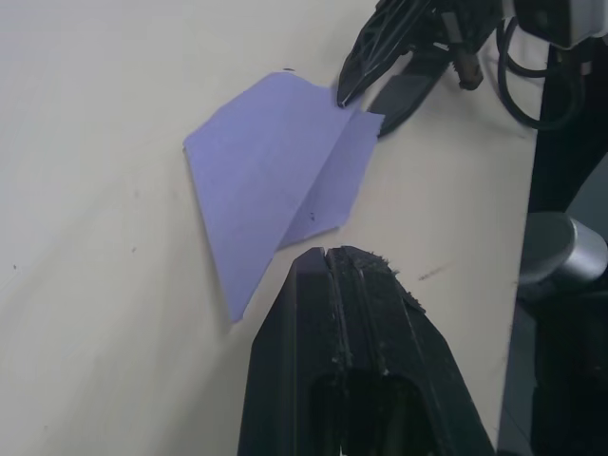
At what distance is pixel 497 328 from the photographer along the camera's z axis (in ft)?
0.576

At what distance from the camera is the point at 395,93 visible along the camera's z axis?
0.222 m

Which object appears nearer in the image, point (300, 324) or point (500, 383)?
point (300, 324)

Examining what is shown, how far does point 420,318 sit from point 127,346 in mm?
127

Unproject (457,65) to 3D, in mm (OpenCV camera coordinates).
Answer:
(92, -97, 222)

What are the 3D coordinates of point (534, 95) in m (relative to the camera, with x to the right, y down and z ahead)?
(0.165, -0.095, 0.265)

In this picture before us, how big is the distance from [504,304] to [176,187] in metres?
0.175

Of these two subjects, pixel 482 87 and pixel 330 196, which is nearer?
pixel 330 196

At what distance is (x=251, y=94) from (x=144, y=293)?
0.428 feet

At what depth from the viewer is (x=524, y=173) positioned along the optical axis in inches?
9.19

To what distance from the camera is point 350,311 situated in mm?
64

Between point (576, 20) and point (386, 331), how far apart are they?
199 mm

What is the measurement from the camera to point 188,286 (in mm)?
164

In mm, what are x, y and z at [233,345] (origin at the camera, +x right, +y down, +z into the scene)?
(-29, 49, 154)

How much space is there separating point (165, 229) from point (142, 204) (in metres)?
0.019

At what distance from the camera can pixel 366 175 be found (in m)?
0.209

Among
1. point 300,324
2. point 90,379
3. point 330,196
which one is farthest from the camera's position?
point 330,196

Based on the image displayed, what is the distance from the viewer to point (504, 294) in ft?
0.621

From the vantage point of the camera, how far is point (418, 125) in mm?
237

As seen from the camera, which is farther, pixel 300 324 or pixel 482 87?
pixel 482 87

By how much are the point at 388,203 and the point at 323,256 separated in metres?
0.126

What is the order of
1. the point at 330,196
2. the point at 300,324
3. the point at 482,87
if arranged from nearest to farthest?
the point at 300,324 → the point at 330,196 → the point at 482,87

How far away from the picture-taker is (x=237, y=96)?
0.731 feet
